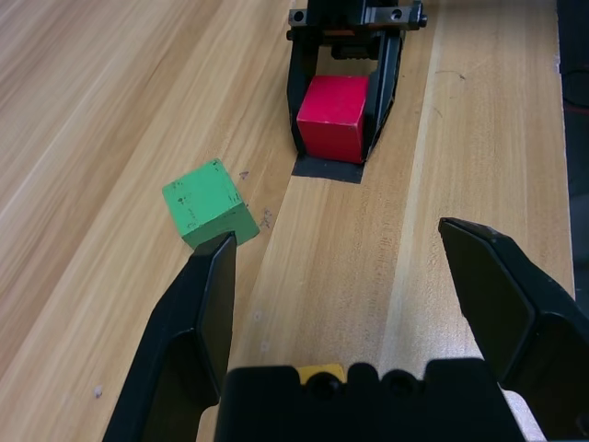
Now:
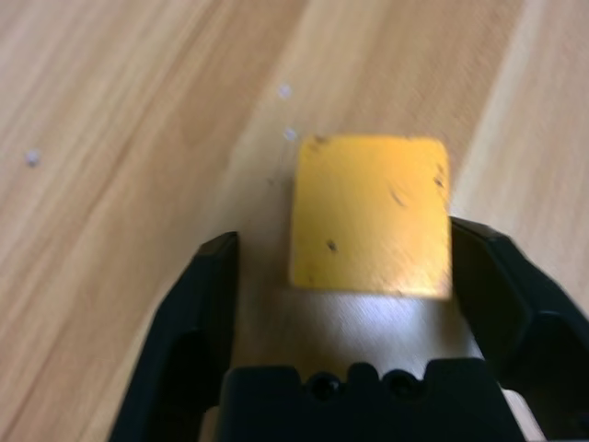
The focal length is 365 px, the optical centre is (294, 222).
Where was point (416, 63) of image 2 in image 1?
[328, 250]
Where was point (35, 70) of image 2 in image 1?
[78, 295]
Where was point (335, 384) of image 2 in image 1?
on the gripper
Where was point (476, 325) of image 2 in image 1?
on the gripper
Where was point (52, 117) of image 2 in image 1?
[90, 327]
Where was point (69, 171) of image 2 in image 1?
[102, 366]
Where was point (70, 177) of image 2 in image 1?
[103, 371]
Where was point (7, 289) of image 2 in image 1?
out of view
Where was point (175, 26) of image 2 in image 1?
[168, 250]
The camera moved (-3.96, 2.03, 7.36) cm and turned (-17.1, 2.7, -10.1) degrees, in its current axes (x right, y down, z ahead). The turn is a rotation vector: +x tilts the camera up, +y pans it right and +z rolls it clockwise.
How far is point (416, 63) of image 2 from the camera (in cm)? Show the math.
Match in image 1: (328, 250)
Lens distortion: small
With the camera's turn undone = (328, 250) rotated by (17.1, -2.7, 10.1) degrees = (315, 144)
Disparity in x = 315 - 416 = -101 px
Pixels from centre = 315 - 294 = 21 px
Depth = (focal length * move right - pixels from centre * move ahead) / disparity = (365 * (-3.96) - 21 * 7.36) / (-101) = (-1445.4 - 154.56) / (-101) = -1599.96 / (-101) = 15.8 cm
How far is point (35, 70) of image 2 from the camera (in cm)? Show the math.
Match in image 1: (78, 295)
Lens distortion: small
With the camera's turn undone = (78, 295) rotated by (17.1, -2.7, 10.1) degrees = (54, 144)
Disparity in y = 144 - 70 = 74 px
Pixels from centre = 144 - 222 = -78 px
Depth = (focal length * move down - pixels from centre * move ahead) / disparity = (365 * 2.03 - (-78) * 7.36) / 74 = (740.95 - (-574.08)) / 74 = 1315.03 / 74 = 17.8 cm
